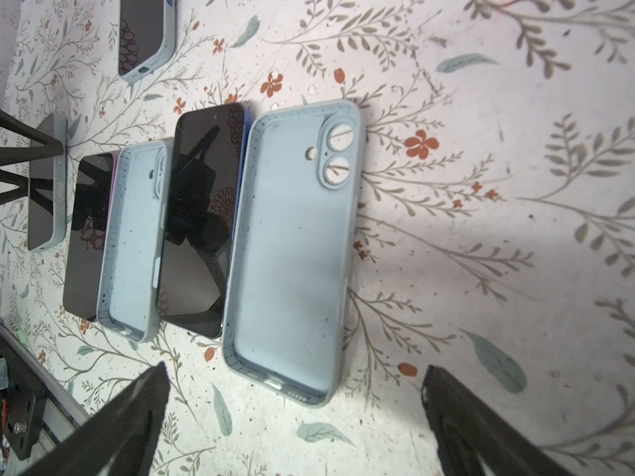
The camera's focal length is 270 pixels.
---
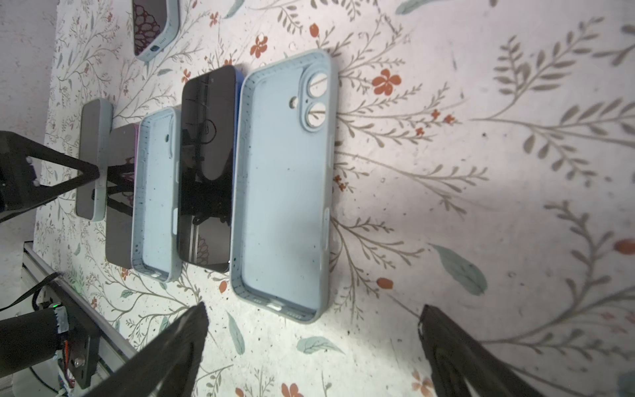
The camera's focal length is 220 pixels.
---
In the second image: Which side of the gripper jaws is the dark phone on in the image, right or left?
left
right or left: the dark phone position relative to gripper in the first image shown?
left
